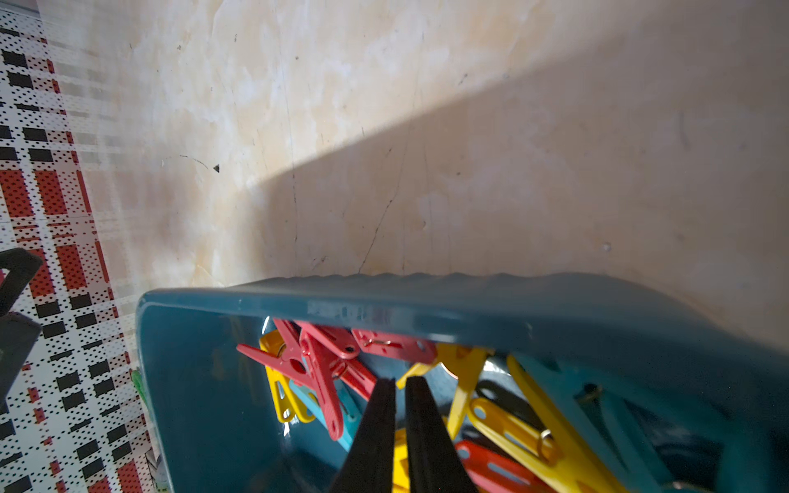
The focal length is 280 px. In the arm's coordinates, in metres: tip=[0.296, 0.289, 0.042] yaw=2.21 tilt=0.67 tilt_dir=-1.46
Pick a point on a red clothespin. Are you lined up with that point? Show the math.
Red clothespin: pixel (481, 457)
Going straight down, the gripper lands at: (437, 358)
Offset right in the picture ≈ 0.022 m
Offset up in the picture ≈ -0.031 m
Picture right, in the arm's axes = (cos(yaw), sin(yaw)) = (cos(2.21), sin(2.21)) = (-0.597, 0.803)
Picture up, in the arm's axes = (-sin(yaw), cos(yaw)) = (-0.803, -0.597)
Move = offset right × picture right + offset up × picture up = 0.022 × (-0.597, 0.803) + (-0.031) × (-0.803, -0.597) = (0.012, 0.036) m
Target = tip + move = (0.296, 0.289) + (0.012, 0.036) = (0.308, 0.325) m
Length of the move = √(0.012² + 0.036²) = 0.038 m
Lined up (within 0.02 m)? 0.038 ≥ 0.02, so no
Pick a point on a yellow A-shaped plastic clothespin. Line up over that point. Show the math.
Yellow A-shaped plastic clothespin: pixel (289, 406)
Going straight down, the gripper lands at: (437, 358)
Offset right in the picture ≈ -0.104 m
Offset up in the picture ≈ -0.063 m
Picture right, in the arm's axes = (cos(yaw), sin(yaw)) = (cos(2.21), sin(2.21)) = (-0.597, 0.803)
Picture up, in the arm's axes = (-sin(yaw), cos(yaw)) = (-0.803, -0.597)
Move = offset right × picture right + offset up × picture up = -0.104 × (-0.597, 0.803) + (-0.063) × (-0.803, -0.597) = (0.113, -0.046) m
Target = tip + move = (0.296, 0.289) + (0.113, -0.046) = (0.409, 0.243) m
Length of the move = √(0.113² + (-0.046)²) = 0.122 m
Lined up before moving (within 0.02 m)? 0.122 ≥ 0.02, so no
